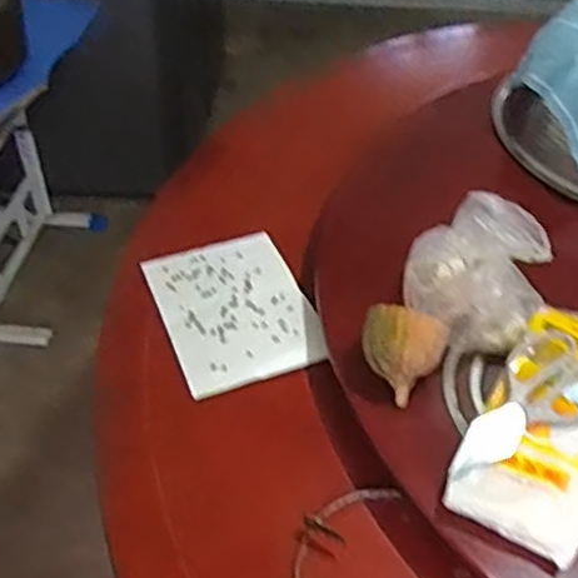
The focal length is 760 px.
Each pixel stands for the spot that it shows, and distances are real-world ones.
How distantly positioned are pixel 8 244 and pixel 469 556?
1584mm

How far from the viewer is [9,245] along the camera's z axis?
6.447ft

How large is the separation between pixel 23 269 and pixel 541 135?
1.351m

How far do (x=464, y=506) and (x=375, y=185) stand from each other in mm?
551

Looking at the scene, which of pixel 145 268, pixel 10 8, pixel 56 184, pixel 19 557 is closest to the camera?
pixel 145 268

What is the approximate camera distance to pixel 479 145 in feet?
3.778

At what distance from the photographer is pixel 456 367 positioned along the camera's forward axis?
0.839m

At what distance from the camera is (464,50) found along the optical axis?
154.2cm

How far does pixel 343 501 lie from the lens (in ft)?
2.531

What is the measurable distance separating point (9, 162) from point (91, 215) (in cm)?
29.0

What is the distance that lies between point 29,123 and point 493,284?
143.8 centimetres

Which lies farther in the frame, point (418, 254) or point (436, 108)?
point (436, 108)

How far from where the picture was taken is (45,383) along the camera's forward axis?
5.538ft

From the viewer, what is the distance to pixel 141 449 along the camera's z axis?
804 millimetres

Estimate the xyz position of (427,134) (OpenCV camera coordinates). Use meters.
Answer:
(0.207, -0.232, 1.137)

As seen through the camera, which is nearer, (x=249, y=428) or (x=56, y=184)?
(x=249, y=428)

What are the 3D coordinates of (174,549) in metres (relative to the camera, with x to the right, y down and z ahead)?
(-0.110, 0.251, 0.738)

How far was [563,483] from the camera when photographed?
0.711 meters

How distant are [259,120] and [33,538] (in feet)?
2.990

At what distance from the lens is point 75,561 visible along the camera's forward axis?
4.763 feet

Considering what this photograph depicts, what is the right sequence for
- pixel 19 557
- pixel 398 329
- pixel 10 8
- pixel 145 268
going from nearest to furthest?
pixel 398 329 < pixel 145 268 < pixel 10 8 < pixel 19 557

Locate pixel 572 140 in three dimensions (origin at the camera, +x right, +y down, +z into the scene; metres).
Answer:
(0.379, -0.198, 1.015)
